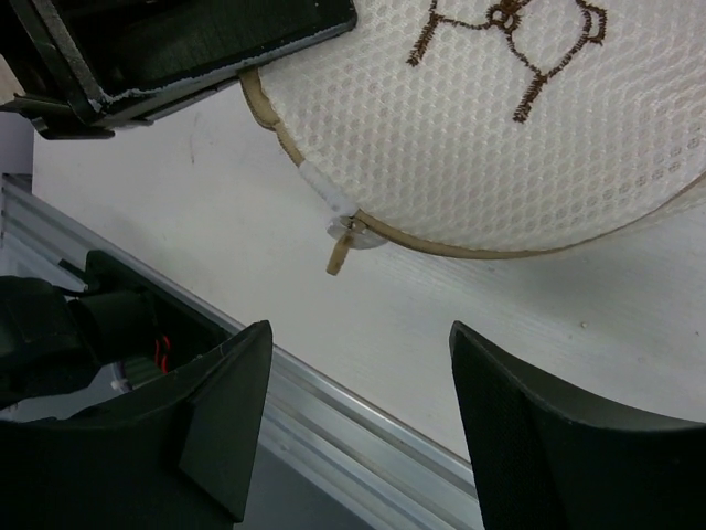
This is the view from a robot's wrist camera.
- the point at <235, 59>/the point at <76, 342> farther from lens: The point at <76, 342>.
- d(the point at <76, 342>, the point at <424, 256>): 26 centimeters.
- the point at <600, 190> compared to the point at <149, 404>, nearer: The point at <149, 404>.
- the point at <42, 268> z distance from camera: 51 centimeters.
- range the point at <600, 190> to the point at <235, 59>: 12 centimeters.
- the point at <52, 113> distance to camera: 12 centimeters.
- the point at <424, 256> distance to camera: 28 centimeters.
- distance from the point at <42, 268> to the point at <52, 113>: 49 centimeters.
